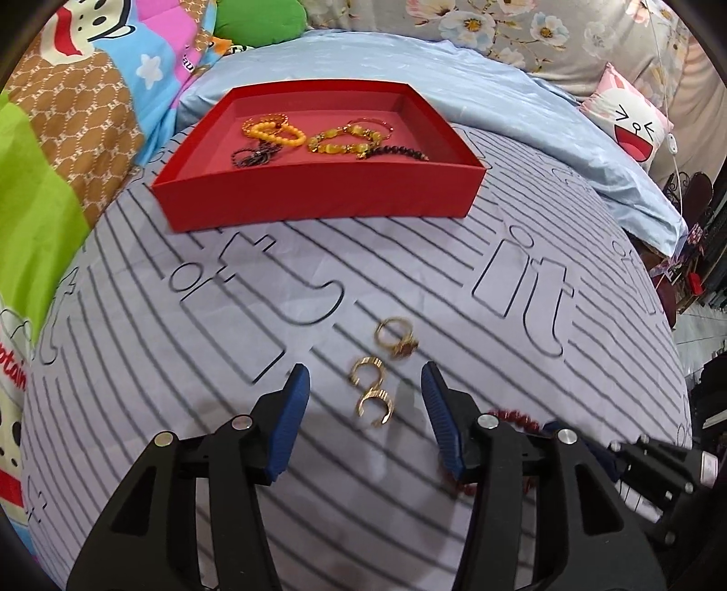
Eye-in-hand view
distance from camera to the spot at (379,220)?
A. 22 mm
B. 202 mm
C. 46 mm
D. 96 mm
B. 202 mm
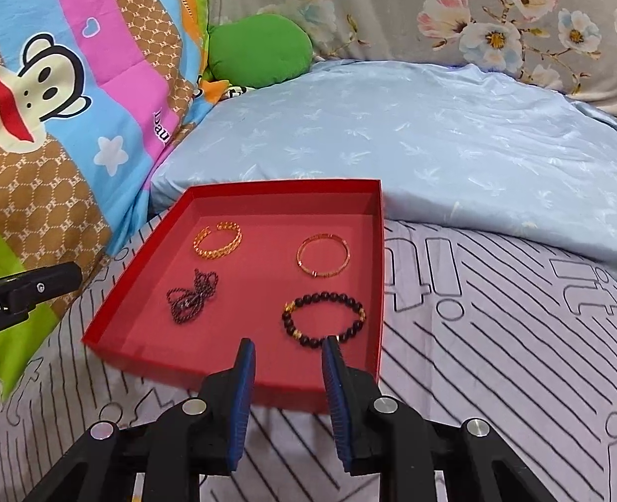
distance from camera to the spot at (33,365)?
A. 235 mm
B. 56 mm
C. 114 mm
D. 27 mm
A. 235 mm
